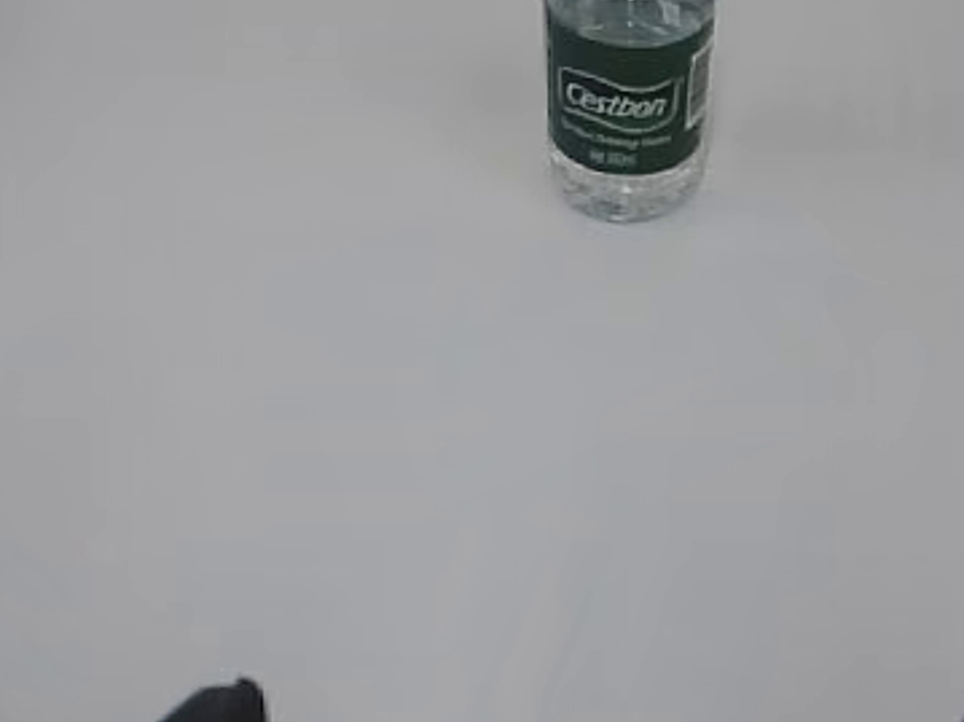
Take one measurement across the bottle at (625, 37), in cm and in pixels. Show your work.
True span ≈ 5.5 cm
Edge pixels: (549, 37), (712, 37)
Apparent span = 712 − 549 = 163 px
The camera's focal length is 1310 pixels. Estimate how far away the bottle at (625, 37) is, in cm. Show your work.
Depth = focal length × true span / apparent span = 1310 × 5.5 / 163 = 44.2 cm
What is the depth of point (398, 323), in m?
0.46
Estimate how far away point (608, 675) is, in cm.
37.6
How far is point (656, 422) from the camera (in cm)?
43.3
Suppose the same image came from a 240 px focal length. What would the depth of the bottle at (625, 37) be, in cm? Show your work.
Depth = focal length × true span / apparent span = 240 × 5.5 / 163 = 8.1 cm
